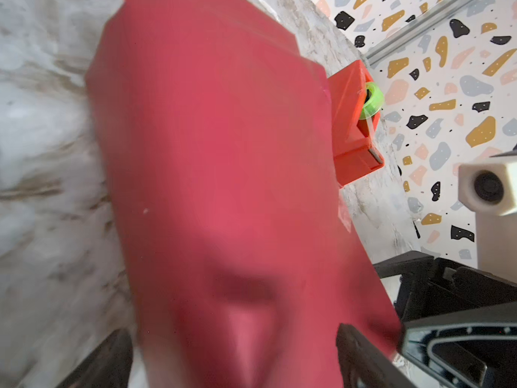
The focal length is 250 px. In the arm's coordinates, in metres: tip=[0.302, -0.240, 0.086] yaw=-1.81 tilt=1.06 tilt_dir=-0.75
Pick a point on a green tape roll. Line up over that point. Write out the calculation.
Green tape roll: pixel (375, 102)
Where the gripper would land: (233, 346)
Gap right in the image ≈ 0.233 m
Gap up in the image ≈ 0.241 m
Image right, in the arm's axes = (cos(yaw), sin(yaw)) = (cos(-1.81), sin(-1.81)) = (-0.237, -0.972)
Image up, in the arm's axes = (-sin(yaw), cos(yaw)) = (0.972, -0.237)
Move = gap right · image right + gap up · image up = 0.233 · (-0.237, -0.972) + 0.241 · (0.972, -0.237) = (0.179, -0.284) m
Target = tip + move = (0.302, -0.240) + (0.179, -0.284) = (0.481, -0.524) m
Length of the move = √(0.179² + (-0.284)²) = 0.336 m
Lined up to begin with (within 0.02 m)? 0.336 ≥ 0.02, so no
